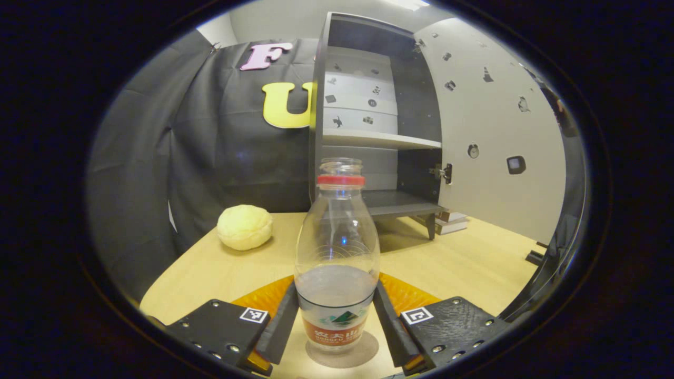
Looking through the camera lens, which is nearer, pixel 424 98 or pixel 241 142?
pixel 424 98

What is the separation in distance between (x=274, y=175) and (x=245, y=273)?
51.1 centimetres

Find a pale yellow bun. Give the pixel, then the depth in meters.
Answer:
(245, 227), 0.370 meters

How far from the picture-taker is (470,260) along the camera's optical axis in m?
0.320

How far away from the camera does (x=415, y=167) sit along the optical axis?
0.537m

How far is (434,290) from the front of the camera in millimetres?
247

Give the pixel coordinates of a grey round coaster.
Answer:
(363, 355)

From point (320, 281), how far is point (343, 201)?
0.191ft

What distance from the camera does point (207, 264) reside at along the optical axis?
0.295 metres

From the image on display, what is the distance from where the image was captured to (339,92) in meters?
0.577

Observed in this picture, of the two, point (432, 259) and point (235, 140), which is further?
point (235, 140)

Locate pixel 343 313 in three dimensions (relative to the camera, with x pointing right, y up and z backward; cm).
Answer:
(0.5, -9.3, -8.5)

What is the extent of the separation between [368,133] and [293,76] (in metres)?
0.713

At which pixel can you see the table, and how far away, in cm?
(463,263), 31.5 cm

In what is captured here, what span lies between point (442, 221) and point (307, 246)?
59.2 centimetres

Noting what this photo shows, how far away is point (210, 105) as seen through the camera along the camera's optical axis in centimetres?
57.0

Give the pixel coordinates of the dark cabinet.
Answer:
(379, 142)

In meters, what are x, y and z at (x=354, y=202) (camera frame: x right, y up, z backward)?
(0.011, -0.007, -0.101)

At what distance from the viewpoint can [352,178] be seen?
0.099m

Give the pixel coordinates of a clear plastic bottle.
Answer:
(337,252)

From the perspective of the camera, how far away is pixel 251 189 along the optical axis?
27.56 inches
